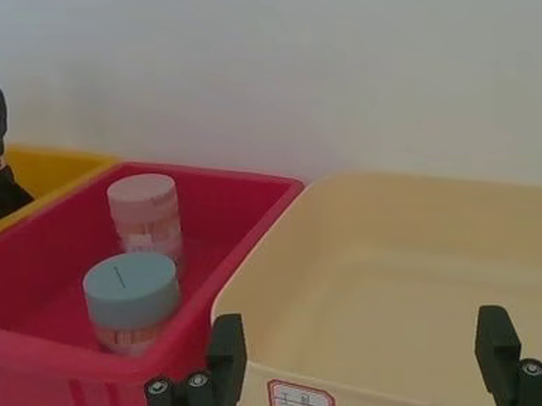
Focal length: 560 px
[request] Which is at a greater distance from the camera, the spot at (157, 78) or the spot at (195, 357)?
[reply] spot at (157, 78)
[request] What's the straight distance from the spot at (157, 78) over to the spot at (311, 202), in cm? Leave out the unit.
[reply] 18.5
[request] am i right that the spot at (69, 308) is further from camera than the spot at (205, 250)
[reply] No.
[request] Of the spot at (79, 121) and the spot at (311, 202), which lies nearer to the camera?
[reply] spot at (311, 202)
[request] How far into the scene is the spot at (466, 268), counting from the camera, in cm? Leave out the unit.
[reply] 44.5
